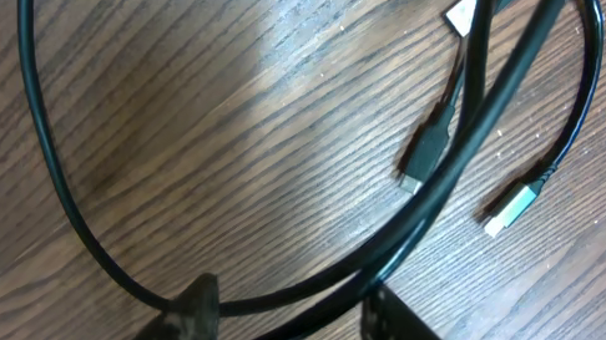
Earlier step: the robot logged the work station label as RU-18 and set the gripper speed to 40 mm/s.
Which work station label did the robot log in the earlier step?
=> RU-18
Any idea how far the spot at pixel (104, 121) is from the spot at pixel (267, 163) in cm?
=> 6.5 centimeters
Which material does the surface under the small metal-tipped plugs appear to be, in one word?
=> Wood
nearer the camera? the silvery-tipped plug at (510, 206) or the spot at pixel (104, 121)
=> The spot at pixel (104, 121)
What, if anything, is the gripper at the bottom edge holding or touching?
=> Black cable passes across the gripper's fingers, but it isn't clear whether they are gripping it.
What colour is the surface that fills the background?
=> Brown
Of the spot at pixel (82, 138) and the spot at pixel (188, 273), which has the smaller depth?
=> The spot at pixel (82, 138)
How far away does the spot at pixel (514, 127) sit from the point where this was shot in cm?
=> 18.3 centimeters
